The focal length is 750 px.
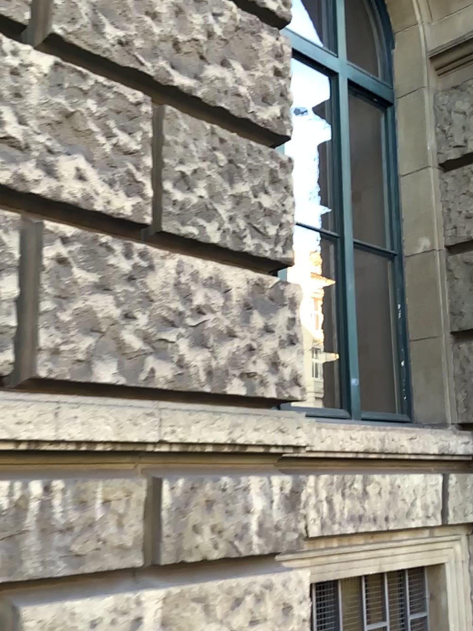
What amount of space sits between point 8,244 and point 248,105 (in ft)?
3.85

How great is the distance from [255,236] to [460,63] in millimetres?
2458

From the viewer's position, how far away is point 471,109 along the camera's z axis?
436 centimetres

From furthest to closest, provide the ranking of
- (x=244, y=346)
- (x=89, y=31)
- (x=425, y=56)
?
1. (x=425, y=56)
2. (x=244, y=346)
3. (x=89, y=31)

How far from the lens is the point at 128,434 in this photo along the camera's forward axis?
2171 mm

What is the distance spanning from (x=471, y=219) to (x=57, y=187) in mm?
2813

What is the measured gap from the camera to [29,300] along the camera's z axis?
2.04 meters

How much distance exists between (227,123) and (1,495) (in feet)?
4.95

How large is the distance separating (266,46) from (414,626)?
9.45 ft

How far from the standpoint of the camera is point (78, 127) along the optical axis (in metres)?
2.24

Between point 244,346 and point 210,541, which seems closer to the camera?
point 210,541

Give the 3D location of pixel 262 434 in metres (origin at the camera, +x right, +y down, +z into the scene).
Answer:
(0.09, 0.41, 2.57)

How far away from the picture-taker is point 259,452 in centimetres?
270

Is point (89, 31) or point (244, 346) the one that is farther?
point (244, 346)

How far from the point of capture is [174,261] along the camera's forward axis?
2.44m

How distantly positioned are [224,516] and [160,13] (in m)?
1.69

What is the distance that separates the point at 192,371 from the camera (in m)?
2.40

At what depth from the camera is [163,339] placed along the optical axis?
2.34 m

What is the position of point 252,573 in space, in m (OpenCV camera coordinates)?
(0.05, 0.85, 2.50)

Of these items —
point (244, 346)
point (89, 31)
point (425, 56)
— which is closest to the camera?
point (89, 31)

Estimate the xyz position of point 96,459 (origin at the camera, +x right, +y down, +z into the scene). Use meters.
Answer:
(-0.41, 0.42, 2.20)

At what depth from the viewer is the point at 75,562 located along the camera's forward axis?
2015 millimetres
